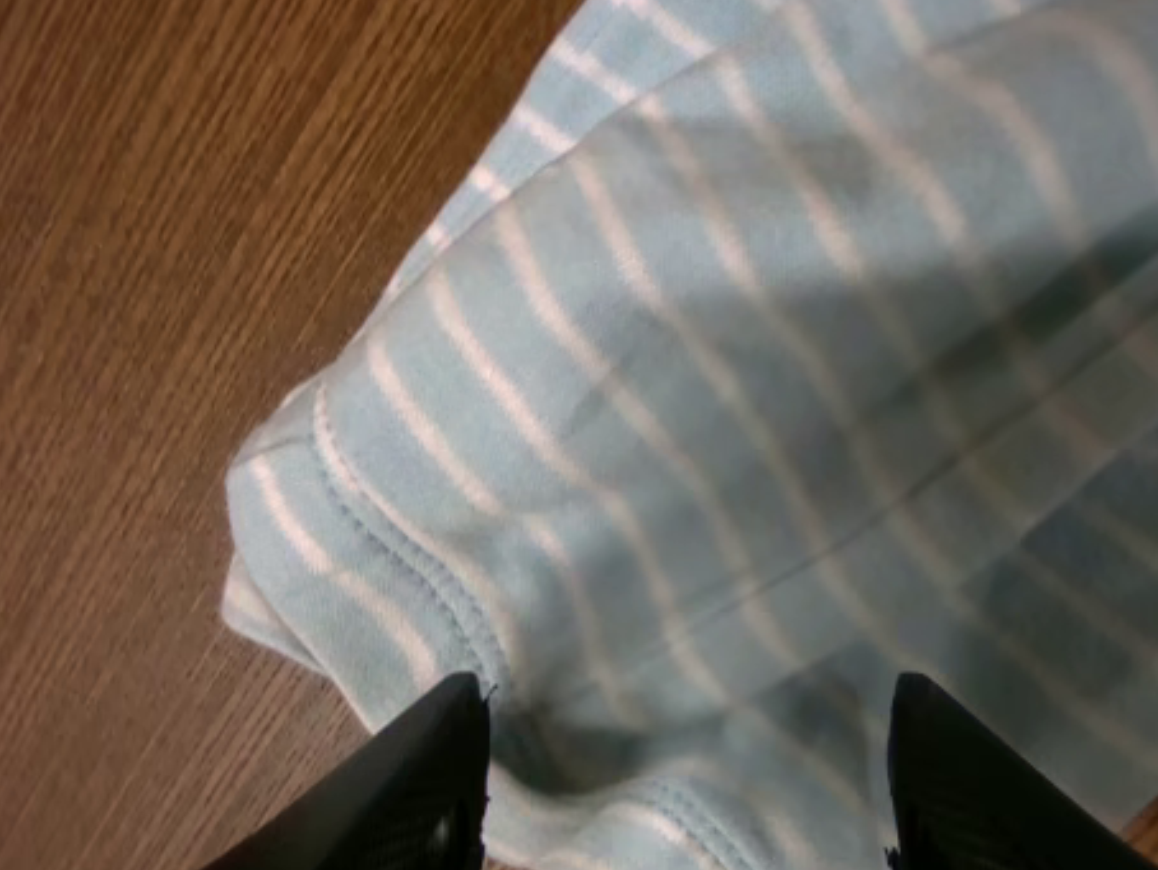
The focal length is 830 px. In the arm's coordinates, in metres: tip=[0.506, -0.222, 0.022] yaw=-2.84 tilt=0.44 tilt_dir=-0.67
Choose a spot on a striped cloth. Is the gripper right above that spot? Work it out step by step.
Striped cloth: at (929, 345)
Where the gripper would land: (721, 659)
Error right in the picture ≈ 0.026 m
Error up in the picture ≈ 0.042 m
Picture right, in the arm's axes = (cos(yaw), sin(yaw)) = (cos(-2.84), sin(-2.84)) = (-0.955, -0.297)
Picture up, in the arm's axes = (-sin(yaw), cos(yaw)) = (0.297, -0.955)
Move = error right * picture right + error up * picture up = 0.026 * (-0.955, -0.297) + 0.042 * (0.297, -0.955) = (-0.012, -0.048) m
New position = tip + move = (0.506, -0.222) + (-0.012, -0.048) = (0.494, -0.270) m
Length of the move = sqrt((-0.012)^2 + (-0.048)^2) = 0.049 m
Lined up (within 0.02 m)? 0.049 >= 0.02, so no
